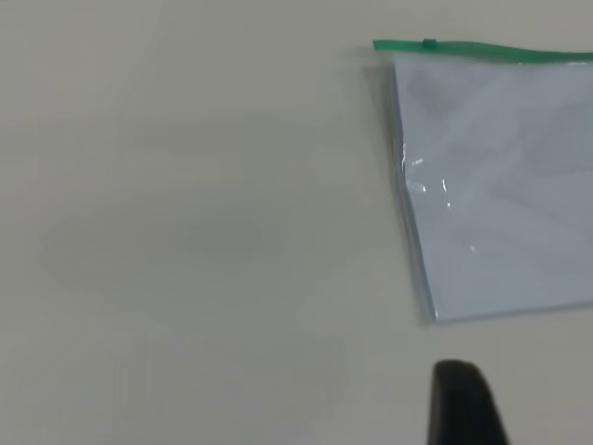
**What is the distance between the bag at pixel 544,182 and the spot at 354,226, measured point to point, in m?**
Straight line: 0.161 metres.

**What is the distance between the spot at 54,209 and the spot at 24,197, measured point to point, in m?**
Straight line: 0.023 metres.

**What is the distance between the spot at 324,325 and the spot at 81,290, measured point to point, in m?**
Straight line: 0.173 metres.

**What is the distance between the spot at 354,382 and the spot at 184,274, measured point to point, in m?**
Straight line: 0.145 metres.

